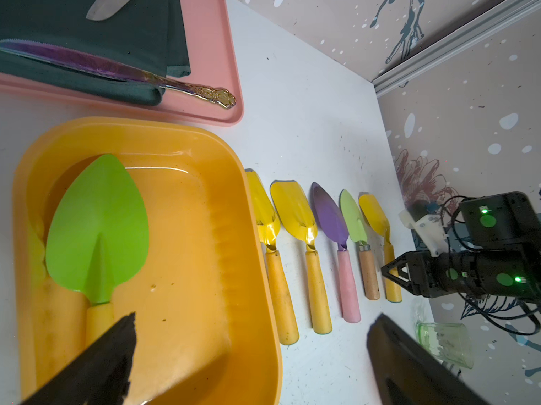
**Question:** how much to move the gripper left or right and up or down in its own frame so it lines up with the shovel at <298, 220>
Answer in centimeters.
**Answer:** right: 5.9, down: 9.4

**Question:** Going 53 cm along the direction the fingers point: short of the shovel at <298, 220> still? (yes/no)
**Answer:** No

